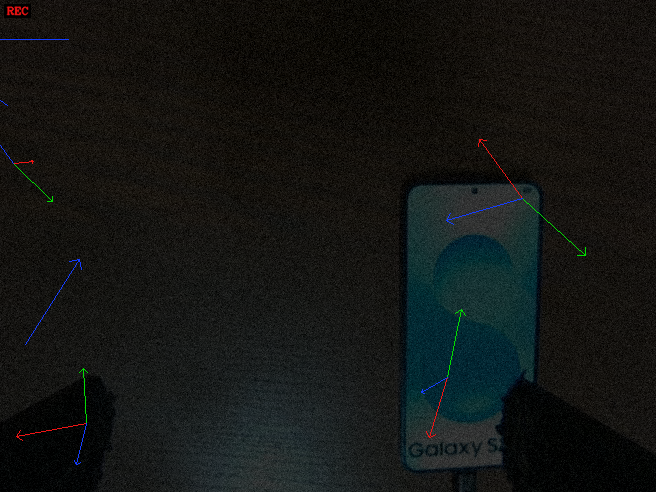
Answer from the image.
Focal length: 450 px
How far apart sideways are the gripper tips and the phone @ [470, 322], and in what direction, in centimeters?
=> Right: 8.5 centimeters
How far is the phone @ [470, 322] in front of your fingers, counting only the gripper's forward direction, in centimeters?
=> Approximately 12.2 centimeters
